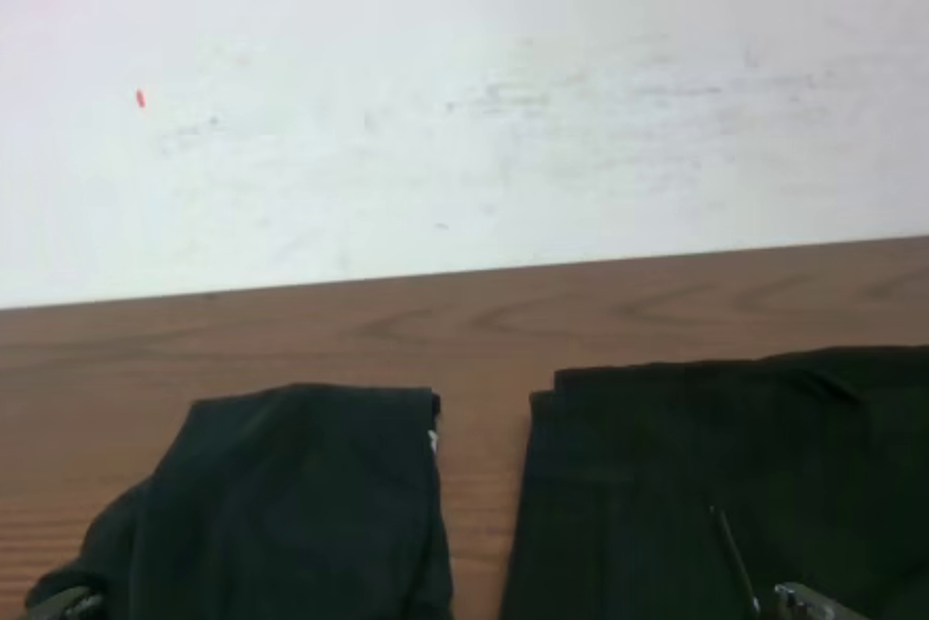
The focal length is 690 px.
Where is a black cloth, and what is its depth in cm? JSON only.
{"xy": [266, 559], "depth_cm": 29.3}
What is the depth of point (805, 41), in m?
0.519
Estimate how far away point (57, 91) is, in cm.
51.1
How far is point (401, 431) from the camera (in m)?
0.364
